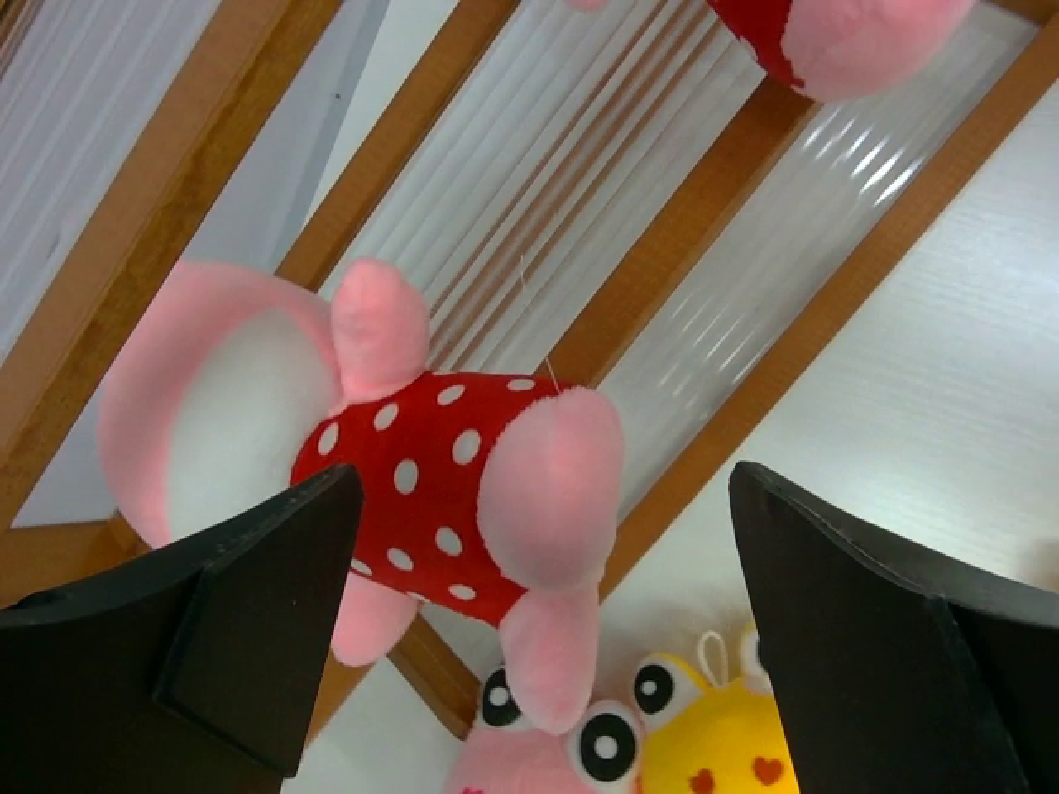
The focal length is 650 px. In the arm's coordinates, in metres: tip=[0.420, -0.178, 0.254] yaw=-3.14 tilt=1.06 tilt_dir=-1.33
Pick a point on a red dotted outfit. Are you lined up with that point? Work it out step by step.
Red dotted outfit: pixel (417, 445)
Where the gripper would land if lowered straight down: (542, 481)
Gap right in the picture ≈ -0.036 m
Gap up in the picture ≈ 0.009 m
Picture right, in the arm's axes = (cos(yaw), sin(yaw)) = (cos(-3.14), sin(-3.14)) = (-1.000, -0.002)
Picture up, in the arm's axes = (-sin(yaw), cos(yaw)) = (0.002, -1.000)
Move = gap right × picture right + gap up × picture up = -0.036 × (-1.000, -0.002) + 0.009 × (0.002, -1.000) = (0.036, -0.009) m
New position = tip + move = (0.420, -0.178) + (0.036, -0.009) = (0.456, -0.187) m
Length of the move = √(0.036² + (-0.009)²) = 0.037 m
Lined up (within 0.02 m)? 0.037 ≥ 0.02, so no
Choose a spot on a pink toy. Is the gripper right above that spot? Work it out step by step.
Pink toy: pixel (249, 384)
Where the gripper would land if lowered straight down: (542, 481)
Gap right in the picture ≈ -0.084 m
Gap up in the picture ≈ 0.026 m
Picture right, in the arm's axes = (cos(yaw), sin(yaw)) = (cos(-3.14), sin(-3.14)) = (-1.000, -0.002)
Picture up, in the arm's axes = (-sin(yaw), cos(yaw)) = (0.002, -1.000)
Move = gap right × picture right + gap up × picture up = -0.084 × (-1.000, -0.002) + 0.026 × (0.002, -1.000) = (0.084, -0.026) m
New position = tip + move = (0.420, -0.178) + (0.084, -0.026) = (0.504, -0.204) m
Length of the move = √(0.084² + (-0.026)²) = 0.088 m
Lined up (within 0.02 m)? 0.088 ≥ 0.02, so no
